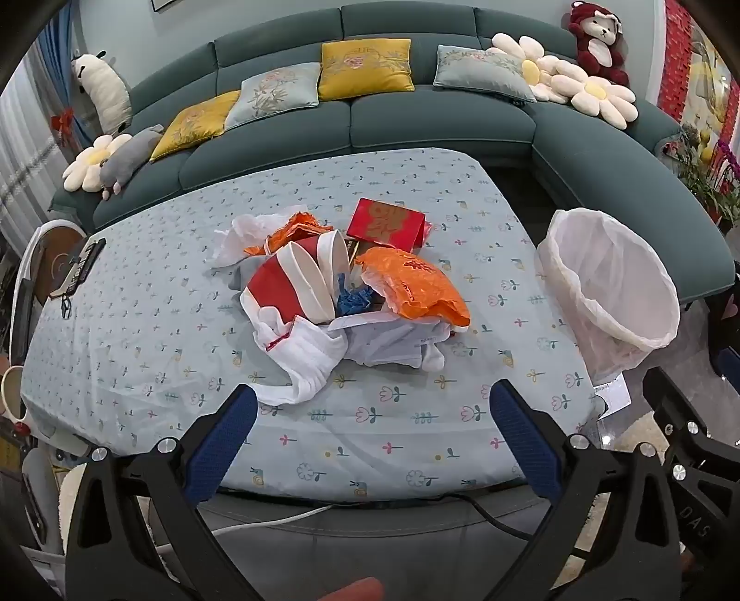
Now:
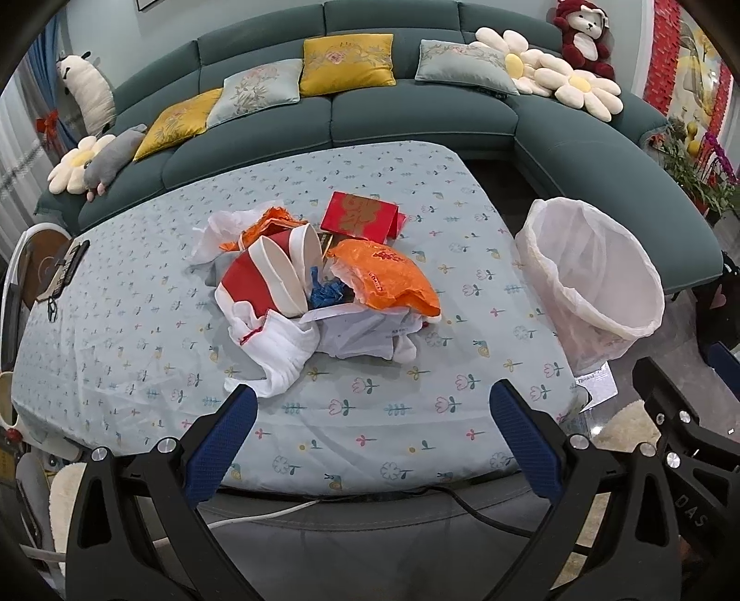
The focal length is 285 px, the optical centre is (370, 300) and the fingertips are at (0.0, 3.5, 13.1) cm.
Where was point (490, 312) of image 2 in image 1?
[514, 322]
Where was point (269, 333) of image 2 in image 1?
[296, 339]
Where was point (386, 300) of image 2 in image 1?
[419, 310]
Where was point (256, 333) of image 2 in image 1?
[284, 339]
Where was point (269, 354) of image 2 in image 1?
[296, 361]
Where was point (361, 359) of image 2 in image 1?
[389, 367]
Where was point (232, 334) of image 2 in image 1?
[257, 339]
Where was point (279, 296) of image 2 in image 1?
[307, 302]
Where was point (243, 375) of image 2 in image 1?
[268, 380]
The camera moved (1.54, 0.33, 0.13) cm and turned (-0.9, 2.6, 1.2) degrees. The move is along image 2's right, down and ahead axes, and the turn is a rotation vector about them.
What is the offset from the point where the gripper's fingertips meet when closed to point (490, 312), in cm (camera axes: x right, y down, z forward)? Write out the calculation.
Match in image 1: (514, 322)
Lens distortion: small
With the camera's turn undone = (514, 322) rotated by (0.9, -2.6, -1.2) degrees = (498, 314)
Parallax in x = 498 - 490 = 8 px, too small to triangulate
Depth by eye ≈ 29.1 cm
Right of the camera ≈ 12.9 cm
Down from the camera ≈ 1.3 cm
From the fingertips = (right, down, depth) - fingertips = (12.9, 1.3, 29.1) - (0.0, 3.5, 13.1) = (12.9, -2.2, 16.0) cm
Between the fingers? no
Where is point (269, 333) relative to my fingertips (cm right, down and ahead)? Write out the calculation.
Match in image 1: (296, 339)
Lens distortion: too large to triangulate
Depth by eye ≈ 26.2 cm
Right of the camera ≈ -9.8 cm
Down from the camera ≈ 3.2 cm
From the fingertips = (right, down, depth) - fingertips = (-9.8, 3.2, 26.2) - (0.0, 3.5, 13.1) = (-9.8, -0.3, 13.1) cm
Between the fingers? no
